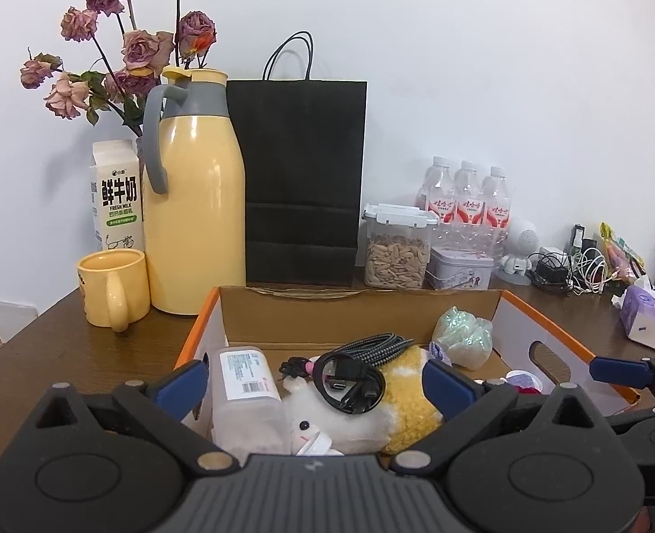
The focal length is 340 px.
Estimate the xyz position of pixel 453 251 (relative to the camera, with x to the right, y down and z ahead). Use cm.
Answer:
(22.4, -2.8, 57.2)

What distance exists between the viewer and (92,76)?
38.6cm

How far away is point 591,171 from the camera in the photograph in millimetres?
625

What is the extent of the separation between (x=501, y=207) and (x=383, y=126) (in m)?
0.278

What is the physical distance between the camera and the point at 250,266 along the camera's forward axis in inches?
21.13

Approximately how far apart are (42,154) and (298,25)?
2.082ft

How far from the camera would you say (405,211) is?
541mm

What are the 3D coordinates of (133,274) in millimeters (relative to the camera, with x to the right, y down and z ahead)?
(-234, 8, 362)

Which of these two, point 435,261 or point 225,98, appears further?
point 435,261

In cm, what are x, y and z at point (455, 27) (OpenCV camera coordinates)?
(26.4, -48.6, 52.6)

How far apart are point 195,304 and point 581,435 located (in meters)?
0.414

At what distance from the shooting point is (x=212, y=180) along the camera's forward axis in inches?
14.83

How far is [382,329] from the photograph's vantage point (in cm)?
35.8

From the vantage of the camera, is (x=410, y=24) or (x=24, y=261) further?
(x=24, y=261)

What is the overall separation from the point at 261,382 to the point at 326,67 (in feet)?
1.857

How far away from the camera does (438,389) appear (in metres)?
0.121

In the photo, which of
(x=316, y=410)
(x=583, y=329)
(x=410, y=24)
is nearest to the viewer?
(x=316, y=410)

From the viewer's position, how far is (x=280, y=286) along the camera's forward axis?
1.744 ft

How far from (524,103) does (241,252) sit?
2.137ft

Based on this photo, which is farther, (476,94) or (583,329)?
(476,94)

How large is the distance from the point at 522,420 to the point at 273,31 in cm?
67.4

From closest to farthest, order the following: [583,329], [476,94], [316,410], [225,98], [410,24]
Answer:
1. [316,410]
2. [225,98]
3. [583,329]
4. [410,24]
5. [476,94]

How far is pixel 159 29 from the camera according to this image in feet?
1.617
